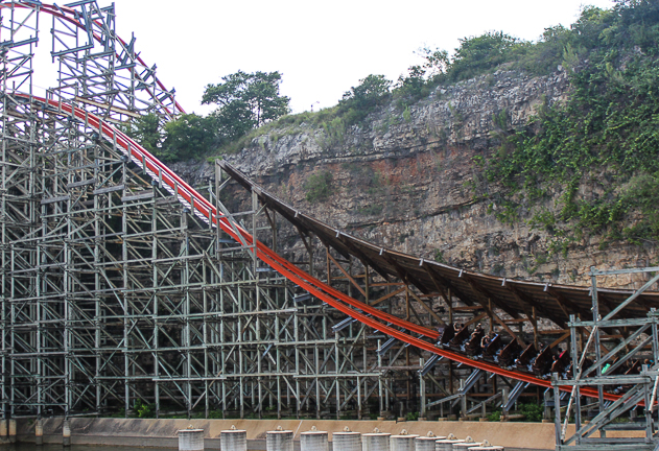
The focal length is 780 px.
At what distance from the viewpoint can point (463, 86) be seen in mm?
31402

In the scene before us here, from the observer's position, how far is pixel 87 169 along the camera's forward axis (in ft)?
96.1

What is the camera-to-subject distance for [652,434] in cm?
1423

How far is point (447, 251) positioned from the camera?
2814cm

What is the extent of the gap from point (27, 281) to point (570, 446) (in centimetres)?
2329

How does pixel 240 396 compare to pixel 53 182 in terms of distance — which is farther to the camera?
pixel 53 182

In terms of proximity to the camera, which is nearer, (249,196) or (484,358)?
(484,358)

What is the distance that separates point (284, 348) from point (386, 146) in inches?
396

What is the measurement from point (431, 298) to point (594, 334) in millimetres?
8770

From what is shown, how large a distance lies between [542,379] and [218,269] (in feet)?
39.5

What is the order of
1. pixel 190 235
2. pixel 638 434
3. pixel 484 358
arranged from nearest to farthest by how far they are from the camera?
pixel 638 434, pixel 484 358, pixel 190 235

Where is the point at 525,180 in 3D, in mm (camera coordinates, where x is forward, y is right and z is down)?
(27218, 6810, -1576)

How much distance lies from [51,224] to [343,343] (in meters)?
14.1

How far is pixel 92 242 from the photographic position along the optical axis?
1122 inches

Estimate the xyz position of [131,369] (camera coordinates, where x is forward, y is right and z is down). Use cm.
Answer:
(3024, -765, 553)

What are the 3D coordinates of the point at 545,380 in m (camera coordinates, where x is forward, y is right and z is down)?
(19.74, 5.44, 3.90)

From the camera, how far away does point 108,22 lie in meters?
34.9

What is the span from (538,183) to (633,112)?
150 inches

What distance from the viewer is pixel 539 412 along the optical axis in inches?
795

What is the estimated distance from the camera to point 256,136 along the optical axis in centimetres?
3601

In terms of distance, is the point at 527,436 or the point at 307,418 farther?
the point at 307,418

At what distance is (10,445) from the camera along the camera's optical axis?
27768mm

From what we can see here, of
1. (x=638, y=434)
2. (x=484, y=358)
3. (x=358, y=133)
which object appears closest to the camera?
(x=638, y=434)
